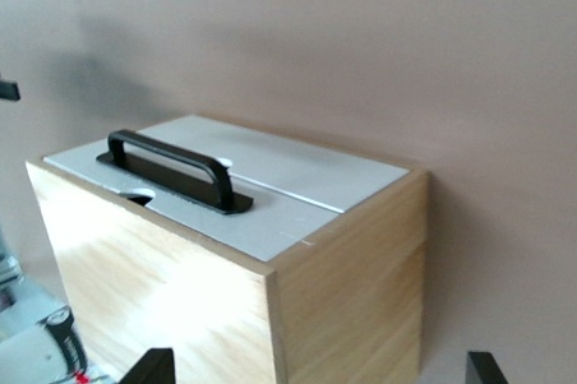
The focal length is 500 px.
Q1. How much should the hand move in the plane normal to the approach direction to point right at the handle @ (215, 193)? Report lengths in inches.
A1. left: 4.0 in / up: 0.9 in

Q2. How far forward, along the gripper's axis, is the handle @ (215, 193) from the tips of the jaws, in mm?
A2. 237 mm

